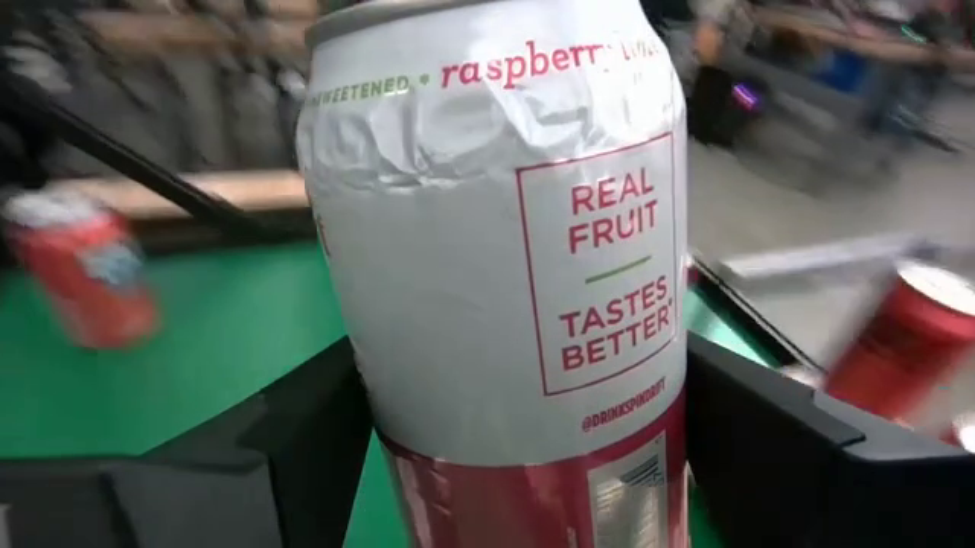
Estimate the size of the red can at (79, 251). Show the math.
True size: about 13.4 cm
Endpoints: (40, 192), (136, 338)
Size in pixels = sqrt((136 - 40)^2 + (338 - 192)^2) = 175 px
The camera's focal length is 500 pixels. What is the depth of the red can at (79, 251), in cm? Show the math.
Distance = focal length * true size / size in pixels = 500 * 13.4 / 175 = 38.3 cm
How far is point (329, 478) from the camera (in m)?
0.075
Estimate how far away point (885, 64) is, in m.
2.478
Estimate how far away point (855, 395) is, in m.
0.361
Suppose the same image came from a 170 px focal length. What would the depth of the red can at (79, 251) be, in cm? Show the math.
Distance = focal length * true size / size in pixels = 170 * 13.4 / 175 = 13.0 cm
